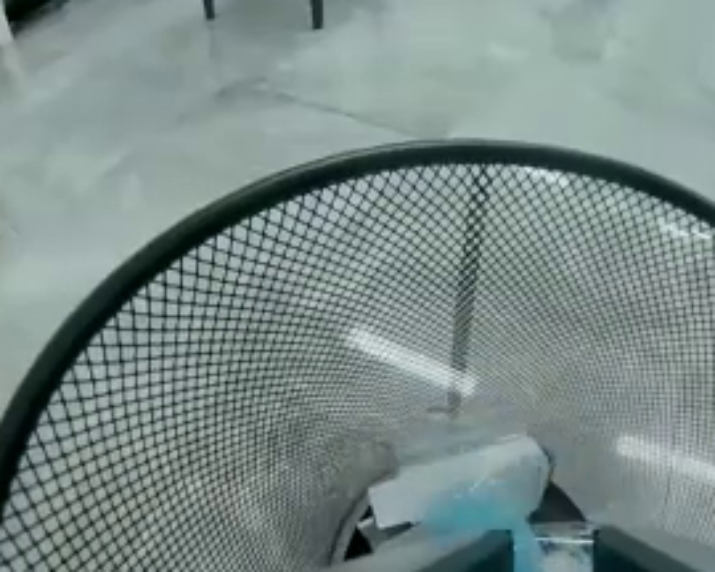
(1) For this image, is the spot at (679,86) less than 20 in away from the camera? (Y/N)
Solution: N
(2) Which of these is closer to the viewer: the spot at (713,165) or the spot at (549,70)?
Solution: the spot at (713,165)
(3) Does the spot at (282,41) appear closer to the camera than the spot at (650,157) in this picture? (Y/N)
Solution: N
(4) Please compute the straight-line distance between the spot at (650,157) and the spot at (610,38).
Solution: 26.7 in
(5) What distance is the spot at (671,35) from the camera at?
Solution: 39.6 in
